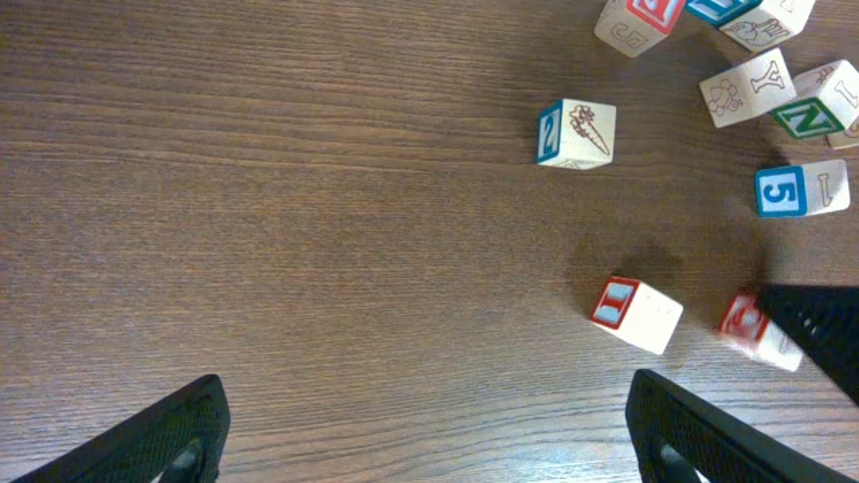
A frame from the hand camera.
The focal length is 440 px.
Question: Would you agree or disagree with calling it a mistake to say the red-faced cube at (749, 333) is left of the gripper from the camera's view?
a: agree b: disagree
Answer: a

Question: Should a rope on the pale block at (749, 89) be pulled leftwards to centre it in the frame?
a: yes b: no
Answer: a

